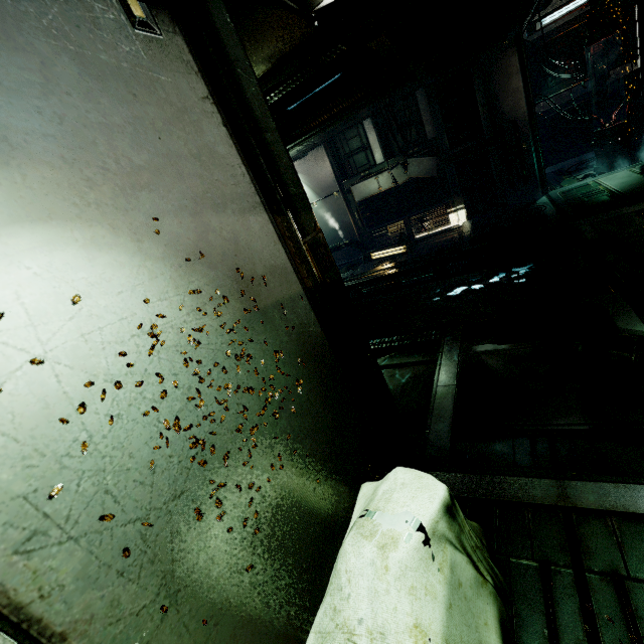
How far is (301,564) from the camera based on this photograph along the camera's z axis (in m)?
1.48

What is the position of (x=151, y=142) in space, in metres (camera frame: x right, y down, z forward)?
(-0.65, -0.68, 1.22)

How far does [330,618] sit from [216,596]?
1.31 ft

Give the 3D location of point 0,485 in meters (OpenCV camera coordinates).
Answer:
(-0.73, 0.37, 0.73)

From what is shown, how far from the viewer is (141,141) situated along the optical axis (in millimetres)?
1187

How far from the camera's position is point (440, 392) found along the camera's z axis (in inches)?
163

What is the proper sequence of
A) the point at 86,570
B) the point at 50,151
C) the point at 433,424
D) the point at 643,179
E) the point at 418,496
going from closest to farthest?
the point at 86,570
the point at 50,151
the point at 418,496
the point at 433,424
the point at 643,179

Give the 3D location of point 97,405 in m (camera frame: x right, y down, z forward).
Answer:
(-0.64, 0.24, 0.92)

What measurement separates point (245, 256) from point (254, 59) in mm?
3166

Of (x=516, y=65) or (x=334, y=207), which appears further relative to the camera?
(x=334, y=207)

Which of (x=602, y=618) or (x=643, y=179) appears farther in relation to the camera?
(x=643, y=179)

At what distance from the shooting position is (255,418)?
1.40 m

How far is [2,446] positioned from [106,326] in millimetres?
367

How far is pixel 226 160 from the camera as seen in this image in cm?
155

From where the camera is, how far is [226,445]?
1.26 metres

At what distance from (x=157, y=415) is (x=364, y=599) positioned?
3.01ft

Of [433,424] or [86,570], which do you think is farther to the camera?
[433,424]

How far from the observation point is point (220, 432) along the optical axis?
1.24m

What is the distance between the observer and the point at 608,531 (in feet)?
5.65

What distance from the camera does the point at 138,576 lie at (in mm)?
925

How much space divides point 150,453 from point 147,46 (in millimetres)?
1545

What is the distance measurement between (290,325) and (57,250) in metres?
1.03

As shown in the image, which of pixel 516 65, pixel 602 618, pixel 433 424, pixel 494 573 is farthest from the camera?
pixel 516 65
